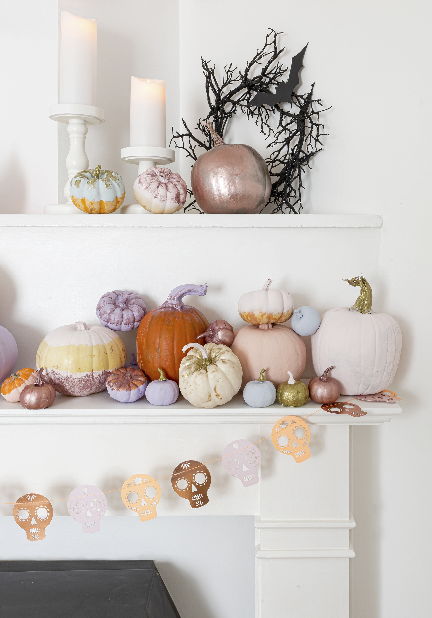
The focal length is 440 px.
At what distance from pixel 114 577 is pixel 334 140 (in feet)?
3.92

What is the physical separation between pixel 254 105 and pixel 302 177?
22cm

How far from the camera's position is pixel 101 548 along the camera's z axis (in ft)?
3.90

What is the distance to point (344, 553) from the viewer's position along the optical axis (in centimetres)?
92

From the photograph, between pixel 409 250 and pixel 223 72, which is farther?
pixel 223 72

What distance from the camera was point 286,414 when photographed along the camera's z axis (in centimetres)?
84

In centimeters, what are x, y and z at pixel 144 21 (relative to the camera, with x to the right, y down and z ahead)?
(-22, -90, 139)

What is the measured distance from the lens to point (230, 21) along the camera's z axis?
118cm

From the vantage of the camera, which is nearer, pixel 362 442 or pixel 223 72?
pixel 362 442

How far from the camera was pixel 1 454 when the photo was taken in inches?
36.5

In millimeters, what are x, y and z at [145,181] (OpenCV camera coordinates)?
(-155, -281, 974)

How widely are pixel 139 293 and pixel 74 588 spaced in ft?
2.43

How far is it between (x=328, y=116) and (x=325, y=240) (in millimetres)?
305

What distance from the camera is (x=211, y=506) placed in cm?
93

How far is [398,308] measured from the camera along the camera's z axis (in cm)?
96

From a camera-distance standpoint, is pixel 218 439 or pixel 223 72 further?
pixel 223 72

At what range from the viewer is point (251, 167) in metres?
0.98

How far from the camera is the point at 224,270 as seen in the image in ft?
3.28

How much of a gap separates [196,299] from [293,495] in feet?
1.53

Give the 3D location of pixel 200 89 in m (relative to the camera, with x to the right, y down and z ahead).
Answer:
(-0.05, -0.64, 1.30)

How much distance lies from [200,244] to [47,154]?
586 millimetres
